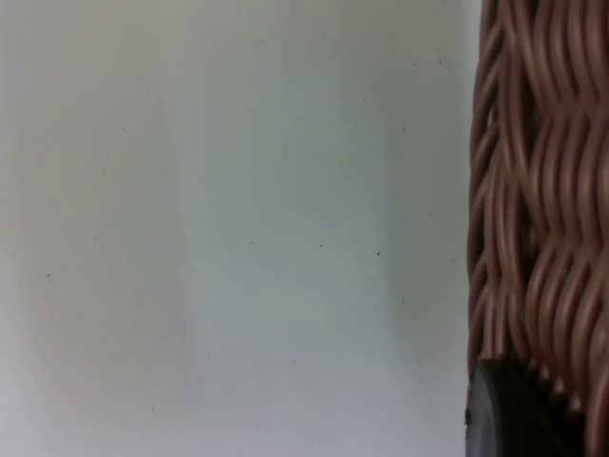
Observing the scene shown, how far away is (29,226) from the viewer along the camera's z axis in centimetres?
21.4

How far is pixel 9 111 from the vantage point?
21.0 cm

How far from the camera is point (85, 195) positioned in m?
0.221

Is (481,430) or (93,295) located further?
(93,295)

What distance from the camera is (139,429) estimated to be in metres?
0.234

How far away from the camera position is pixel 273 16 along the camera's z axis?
0.246 metres

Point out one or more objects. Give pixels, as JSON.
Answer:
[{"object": "woven wall", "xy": [534, 191]}]

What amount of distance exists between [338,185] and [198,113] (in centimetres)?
6.9

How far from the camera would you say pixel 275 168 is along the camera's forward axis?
0.251 meters

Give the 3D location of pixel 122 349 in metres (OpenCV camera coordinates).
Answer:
(-0.073, 0.043, 0.230)

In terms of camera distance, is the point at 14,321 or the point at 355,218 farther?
the point at 355,218

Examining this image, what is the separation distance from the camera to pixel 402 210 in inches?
10.97

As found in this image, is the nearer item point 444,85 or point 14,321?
point 14,321

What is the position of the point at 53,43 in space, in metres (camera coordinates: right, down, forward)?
(-0.092, -0.071, 0.214)

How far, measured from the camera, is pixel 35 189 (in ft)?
0.703

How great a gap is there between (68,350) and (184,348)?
4.3 cm

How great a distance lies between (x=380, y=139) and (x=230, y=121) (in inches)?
2.83

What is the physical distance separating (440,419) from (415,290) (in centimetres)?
6.7
